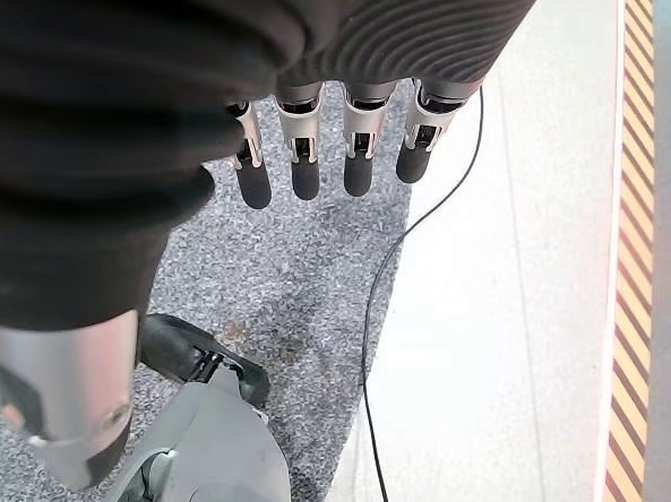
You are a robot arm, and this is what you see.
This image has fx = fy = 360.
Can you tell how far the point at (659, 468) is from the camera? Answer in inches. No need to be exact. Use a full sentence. In camera coordinates, the point at (659, 468) has a depth of 26 inches.
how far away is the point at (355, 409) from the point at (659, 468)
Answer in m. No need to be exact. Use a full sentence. As the crow flies, the point at (659, 468) to the point at (355, 409) is 0.61 metres.
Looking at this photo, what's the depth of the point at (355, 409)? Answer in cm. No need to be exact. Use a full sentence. The point at (355, 409) appears at a camera distance of 53 centimetres.
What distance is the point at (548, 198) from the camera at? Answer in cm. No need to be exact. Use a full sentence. Looking through the camera, the point at (548, 198) is about 73 centimetres away.
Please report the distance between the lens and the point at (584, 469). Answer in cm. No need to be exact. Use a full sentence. The camera is separated from the point at (584, 469) by 61 centimetres.
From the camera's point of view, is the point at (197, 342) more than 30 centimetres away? yes
